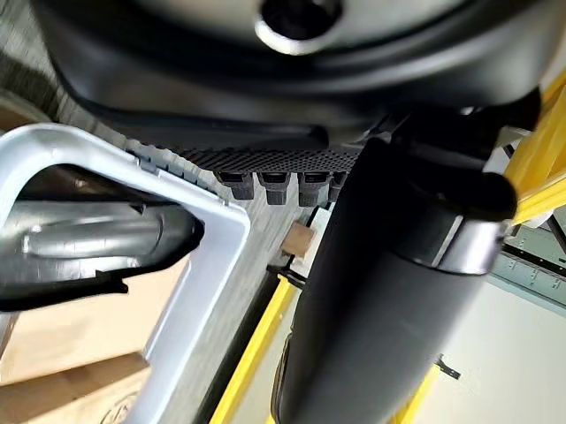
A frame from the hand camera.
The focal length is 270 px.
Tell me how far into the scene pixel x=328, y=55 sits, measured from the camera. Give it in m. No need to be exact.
0.04 metres.
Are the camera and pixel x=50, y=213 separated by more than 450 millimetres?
No.
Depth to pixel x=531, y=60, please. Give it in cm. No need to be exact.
4 centimetres.
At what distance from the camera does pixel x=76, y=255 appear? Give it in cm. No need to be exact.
33 centimetres.
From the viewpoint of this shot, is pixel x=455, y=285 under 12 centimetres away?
Yes.
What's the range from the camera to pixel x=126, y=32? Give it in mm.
42 millimetres.
